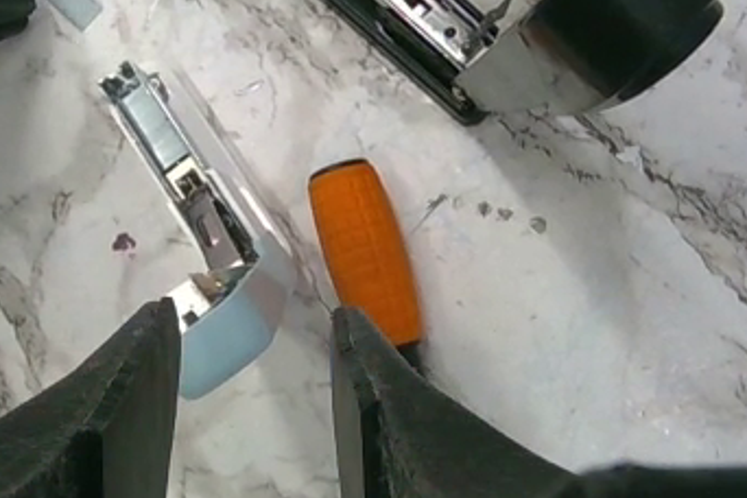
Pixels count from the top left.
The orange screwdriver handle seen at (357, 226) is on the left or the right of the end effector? right
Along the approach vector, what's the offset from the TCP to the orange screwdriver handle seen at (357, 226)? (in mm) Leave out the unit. 98
